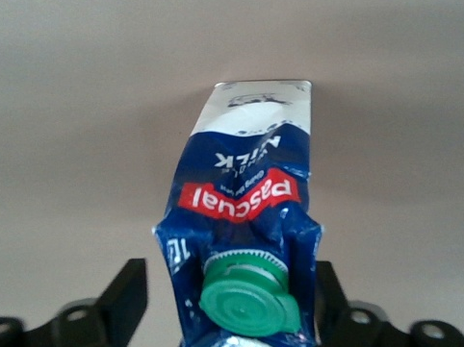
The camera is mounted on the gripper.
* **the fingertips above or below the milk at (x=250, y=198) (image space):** below
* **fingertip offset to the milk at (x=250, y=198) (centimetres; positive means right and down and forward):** 0.8, -3.9, -1.3
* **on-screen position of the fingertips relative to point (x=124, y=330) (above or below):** above
